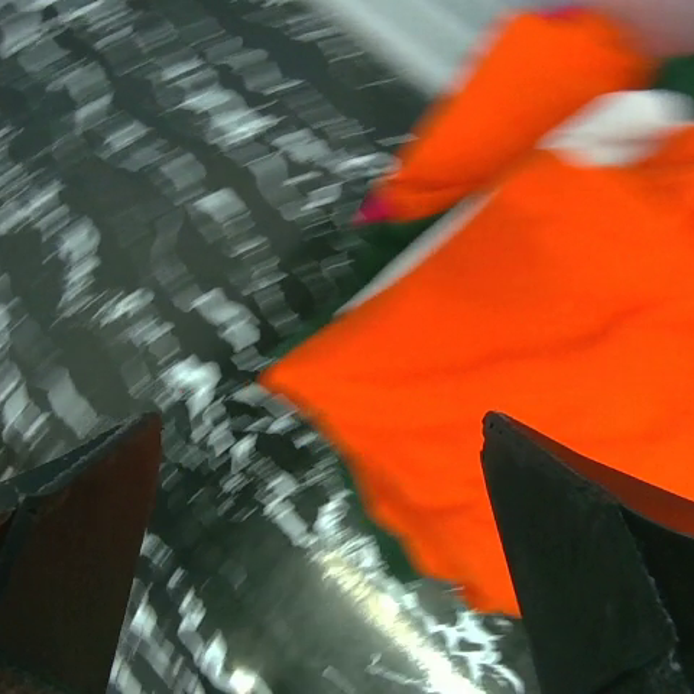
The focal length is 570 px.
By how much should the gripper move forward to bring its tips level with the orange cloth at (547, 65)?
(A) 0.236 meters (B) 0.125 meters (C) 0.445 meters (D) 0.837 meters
A
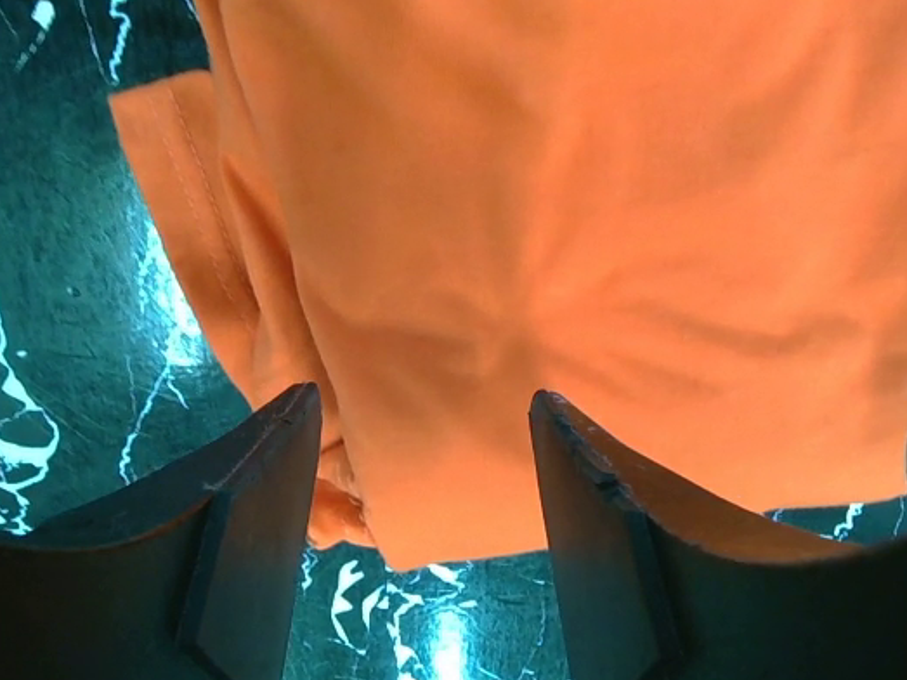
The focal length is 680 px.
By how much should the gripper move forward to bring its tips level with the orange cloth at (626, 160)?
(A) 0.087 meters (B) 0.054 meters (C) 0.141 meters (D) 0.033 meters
B
